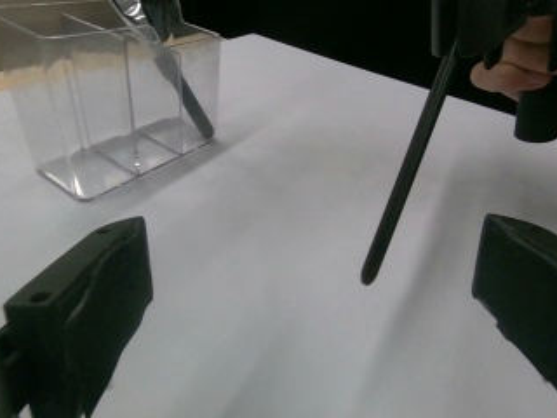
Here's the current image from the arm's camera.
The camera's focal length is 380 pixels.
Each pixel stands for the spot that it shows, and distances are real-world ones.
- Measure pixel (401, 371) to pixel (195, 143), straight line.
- I get 9 in.
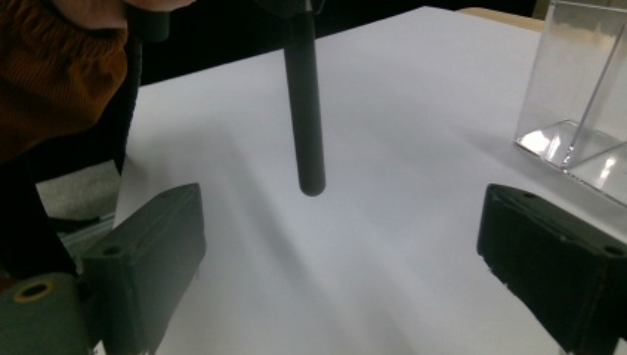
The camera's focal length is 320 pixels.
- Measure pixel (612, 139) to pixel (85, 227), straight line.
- I get 61 in.
